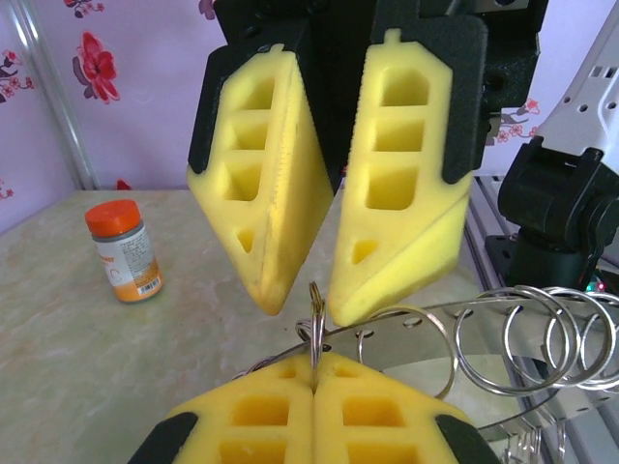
side offset the bottle (cm; positive means right):
-20.4
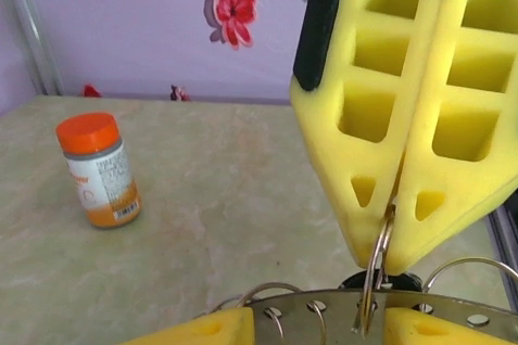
side offset the bottle (cm; count right as positive):
-20.7
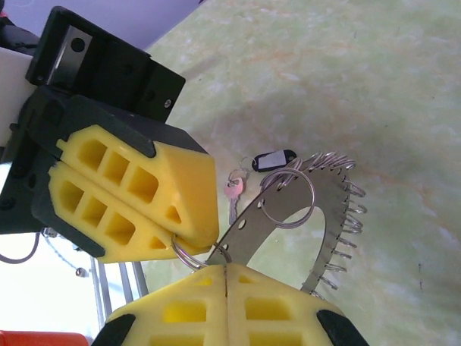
side offset the silver key (cm; count right as positive):
1.4
